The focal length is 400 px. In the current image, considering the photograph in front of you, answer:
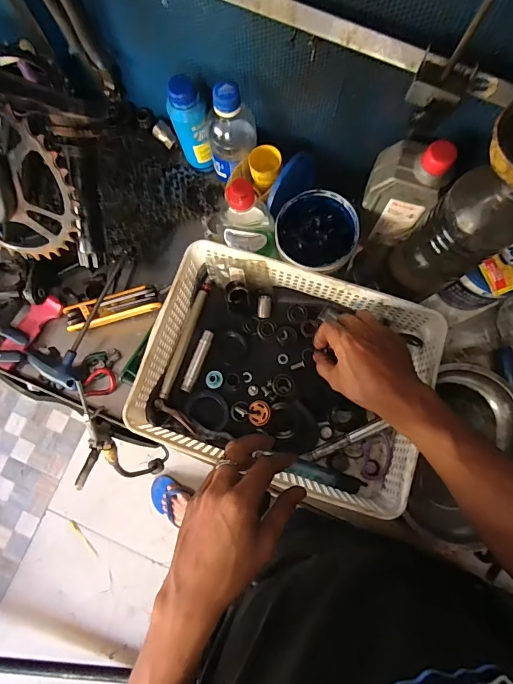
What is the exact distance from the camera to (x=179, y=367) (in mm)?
537

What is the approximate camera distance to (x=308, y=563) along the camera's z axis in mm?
402

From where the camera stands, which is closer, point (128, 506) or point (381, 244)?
point (381, 244)

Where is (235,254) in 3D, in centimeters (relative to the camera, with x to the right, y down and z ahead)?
(-2.7, -11.0, 51.0)

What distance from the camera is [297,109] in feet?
1.554

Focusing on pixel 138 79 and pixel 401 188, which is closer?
pixel 401 188

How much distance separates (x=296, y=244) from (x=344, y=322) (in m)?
0.138

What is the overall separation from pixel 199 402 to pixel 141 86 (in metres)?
0.437

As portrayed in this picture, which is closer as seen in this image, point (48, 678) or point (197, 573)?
point (197, 573)

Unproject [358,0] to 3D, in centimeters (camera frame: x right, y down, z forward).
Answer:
(8.6, -28.8, 34.0)

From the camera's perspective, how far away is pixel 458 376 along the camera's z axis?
1.759ft

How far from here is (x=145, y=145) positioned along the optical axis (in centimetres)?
58.7

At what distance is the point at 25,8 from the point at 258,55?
29.1cm

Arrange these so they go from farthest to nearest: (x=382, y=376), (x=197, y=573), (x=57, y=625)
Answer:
(x=57, y=625)
(x=382, y=376)
(x=197, y=573)

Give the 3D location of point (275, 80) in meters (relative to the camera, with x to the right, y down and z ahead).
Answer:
(0.021, -0.291, 0.448)

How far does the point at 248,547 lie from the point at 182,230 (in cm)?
43.5

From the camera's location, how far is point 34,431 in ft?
4.450

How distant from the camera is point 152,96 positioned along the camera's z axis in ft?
1.837

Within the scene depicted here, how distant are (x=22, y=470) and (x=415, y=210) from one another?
1.418 m

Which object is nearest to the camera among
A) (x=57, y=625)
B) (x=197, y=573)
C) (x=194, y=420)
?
(x=197, y=573)

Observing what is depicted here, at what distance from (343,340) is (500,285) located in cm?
19.7

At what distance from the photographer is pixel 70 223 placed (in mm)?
335

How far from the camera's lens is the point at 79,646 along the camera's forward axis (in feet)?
3.993
